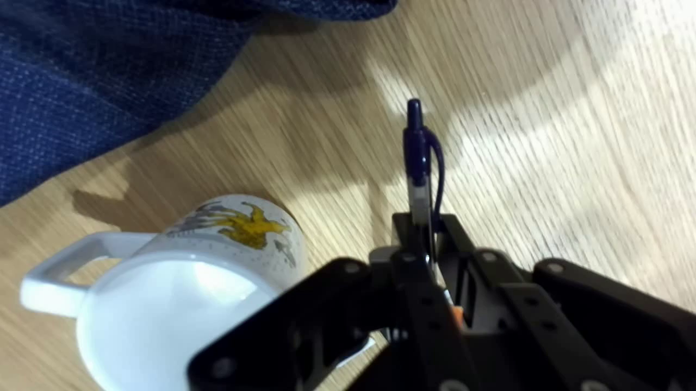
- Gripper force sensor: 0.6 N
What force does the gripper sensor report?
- The gripper force sensor reports 0.6 N.
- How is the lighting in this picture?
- Bright, with soft shadows
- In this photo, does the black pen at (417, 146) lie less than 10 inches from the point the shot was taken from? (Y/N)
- Y
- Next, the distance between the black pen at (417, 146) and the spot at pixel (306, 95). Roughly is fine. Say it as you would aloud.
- Three inches
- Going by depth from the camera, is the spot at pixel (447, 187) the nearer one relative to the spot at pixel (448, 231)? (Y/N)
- N
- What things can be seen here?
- A white mug with a printed design, a dark blue pen, some dark blue fabric, a wood-grain surface and a black gripper.
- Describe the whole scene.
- A black gripper reaches in from the bottom of the view, with a dark pen at its tips. A white mug with a yellow and grey design is at the lower left, and dark blue fabric lies at the upper left. Everything is over a light wood-grain surface.
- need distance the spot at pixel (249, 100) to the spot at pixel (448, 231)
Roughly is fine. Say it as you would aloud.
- Five inches
